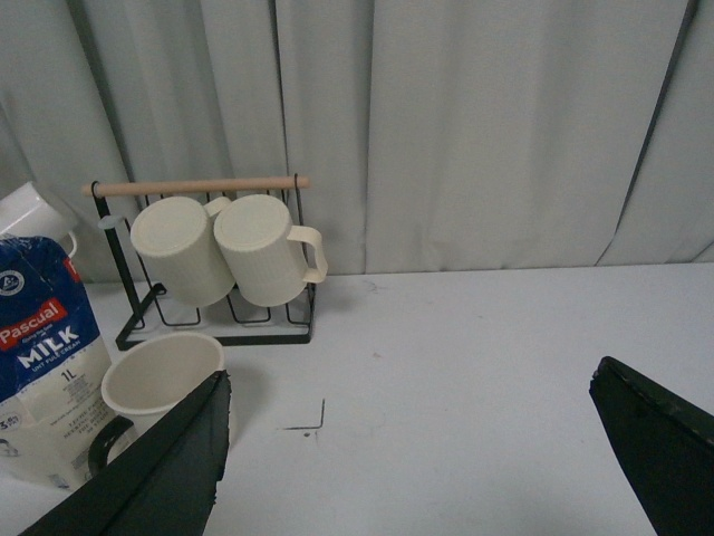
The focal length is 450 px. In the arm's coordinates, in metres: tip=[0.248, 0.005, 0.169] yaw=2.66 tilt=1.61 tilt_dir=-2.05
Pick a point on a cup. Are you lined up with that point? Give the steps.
Cup: pixel (160, 381)
Going straight down, the gripper lands: below the picture
Offset right in the picture ≈ -0.192 m
Offset up in the picture ≈ 0.228 m
Picture right, in the arm's axes = (cos(yaw), sin(yaw)) = (cos(2.66), sin(2.66)) = (-0.886, 0.463)
Picture up, in the arm's axes = (-sin(yaw), cos(yaw)) = (-0.463, -0.886)
Move = offset right * picture right + offset up * picture up = -0.192 * (-0.886, 0.463) + 0.228 * (-0.463, -0.886) = (0.065, -0.291) m
New position = tip + move = (0.248, 0.005) + (0.065, -0.291) = (0.313, -0.286) m
Length of the move = sqrt(0.065^2 + (-0.291)^2) = 0.298 m
Lined up (within 0.02 m)? 0.298 >= 0.02, so no
